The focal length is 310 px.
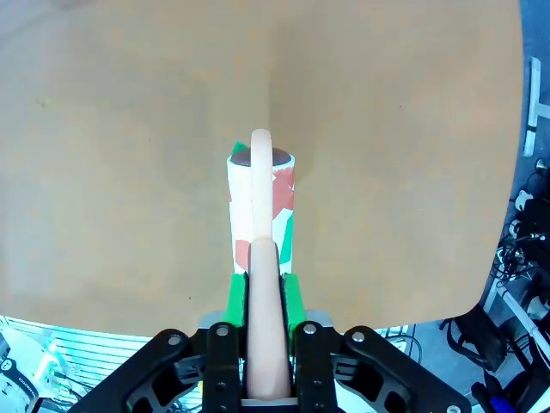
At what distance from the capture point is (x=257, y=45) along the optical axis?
0.287 meters

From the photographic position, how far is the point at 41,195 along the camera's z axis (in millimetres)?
346

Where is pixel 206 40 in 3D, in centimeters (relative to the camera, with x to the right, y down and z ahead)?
(-7.1, -17.8, 28.3)

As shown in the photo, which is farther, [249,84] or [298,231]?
[298,231]

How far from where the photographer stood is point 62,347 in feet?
2.050

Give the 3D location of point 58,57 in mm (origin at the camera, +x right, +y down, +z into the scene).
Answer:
(-259, -185, 273)

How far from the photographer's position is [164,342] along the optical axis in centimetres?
9.7

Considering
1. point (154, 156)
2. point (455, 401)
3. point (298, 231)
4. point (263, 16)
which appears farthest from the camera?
point (298, 231)

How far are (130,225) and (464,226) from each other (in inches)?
17.90

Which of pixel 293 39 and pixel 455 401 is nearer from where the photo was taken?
pixel 455 401

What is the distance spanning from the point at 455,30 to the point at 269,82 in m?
0.232

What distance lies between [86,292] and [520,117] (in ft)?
2.265

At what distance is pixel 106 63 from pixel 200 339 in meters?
0.323

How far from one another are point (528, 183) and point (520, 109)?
1.078 metres

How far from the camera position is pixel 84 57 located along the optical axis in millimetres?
278

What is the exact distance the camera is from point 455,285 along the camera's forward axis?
16.96 inches

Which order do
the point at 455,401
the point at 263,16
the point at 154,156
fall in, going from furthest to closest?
the point at 154,156, the point at 263,16, the point at 455,401

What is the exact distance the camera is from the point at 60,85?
0.288 metres

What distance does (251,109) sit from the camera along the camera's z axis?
0.316 meters

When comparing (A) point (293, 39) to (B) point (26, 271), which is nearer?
(A) point (293, 39)

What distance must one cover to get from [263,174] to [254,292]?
6.7 centimetres

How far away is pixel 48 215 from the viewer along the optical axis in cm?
35.9

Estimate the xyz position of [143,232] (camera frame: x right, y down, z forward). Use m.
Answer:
(-0.168, 0.026, 0.374)
